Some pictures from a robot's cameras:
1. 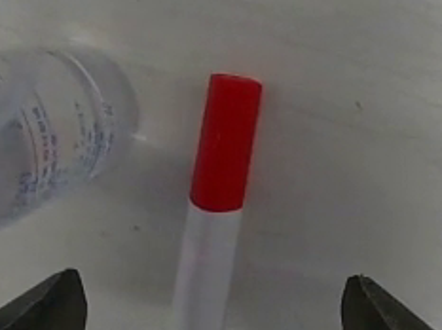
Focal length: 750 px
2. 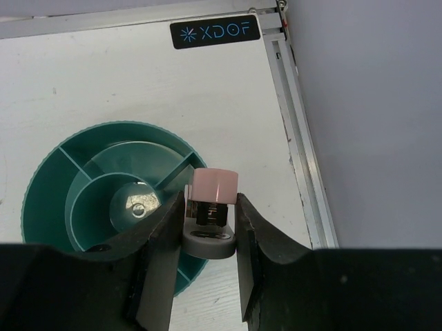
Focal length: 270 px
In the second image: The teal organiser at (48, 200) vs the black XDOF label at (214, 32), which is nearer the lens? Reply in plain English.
The teal organiser.
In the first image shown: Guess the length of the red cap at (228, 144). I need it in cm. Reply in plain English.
Around 3.1 cm, longest side.
